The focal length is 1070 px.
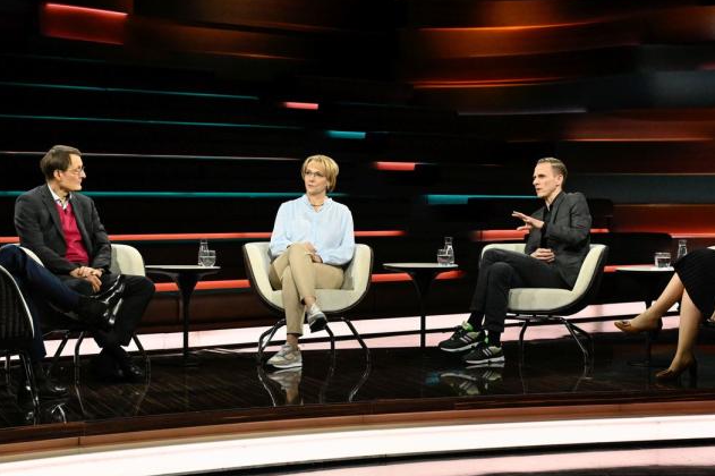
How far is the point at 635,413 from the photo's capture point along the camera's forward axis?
4308 mm

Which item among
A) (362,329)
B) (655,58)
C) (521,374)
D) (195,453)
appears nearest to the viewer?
(195,453)

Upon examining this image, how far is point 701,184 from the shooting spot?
30.5 feet

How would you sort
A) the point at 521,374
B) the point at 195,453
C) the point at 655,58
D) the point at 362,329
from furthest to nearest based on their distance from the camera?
the point at 655,58, the point at 362,329, the point at 521,374, the point at 195,453

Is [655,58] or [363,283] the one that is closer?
[363,283]

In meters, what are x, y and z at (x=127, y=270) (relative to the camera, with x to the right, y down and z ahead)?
(-1.08, 0.15, 5.06)

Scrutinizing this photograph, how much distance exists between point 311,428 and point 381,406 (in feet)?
0.94

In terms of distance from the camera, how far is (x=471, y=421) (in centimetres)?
411

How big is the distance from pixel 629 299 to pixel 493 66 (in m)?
2.68

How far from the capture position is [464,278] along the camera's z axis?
7.93 metres

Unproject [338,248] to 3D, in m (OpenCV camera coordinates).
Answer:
(-0.10, 0.05, 5.31)

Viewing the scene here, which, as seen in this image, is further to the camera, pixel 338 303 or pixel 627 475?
pixel 338 303

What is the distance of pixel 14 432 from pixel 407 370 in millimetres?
2136

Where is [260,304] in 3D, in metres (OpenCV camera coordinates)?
(-0.65, 0.44, 7.17)

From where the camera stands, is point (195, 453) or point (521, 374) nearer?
point (195, 453)

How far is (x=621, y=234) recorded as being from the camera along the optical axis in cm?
856

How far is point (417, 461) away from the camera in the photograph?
156 inches

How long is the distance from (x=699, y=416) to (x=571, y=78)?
227 inches

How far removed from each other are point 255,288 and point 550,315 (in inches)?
57.7

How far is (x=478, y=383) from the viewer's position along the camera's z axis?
4.65 metres

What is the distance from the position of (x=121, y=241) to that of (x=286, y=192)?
142cm

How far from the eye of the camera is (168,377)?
15.8 ft

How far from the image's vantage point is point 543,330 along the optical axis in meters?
7.31
